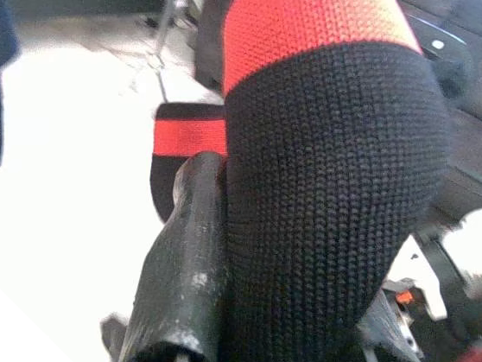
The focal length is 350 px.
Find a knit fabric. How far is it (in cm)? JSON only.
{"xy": [337, 122], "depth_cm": 5.5}
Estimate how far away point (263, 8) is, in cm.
6.2
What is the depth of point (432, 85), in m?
0.06
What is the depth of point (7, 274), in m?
0.85
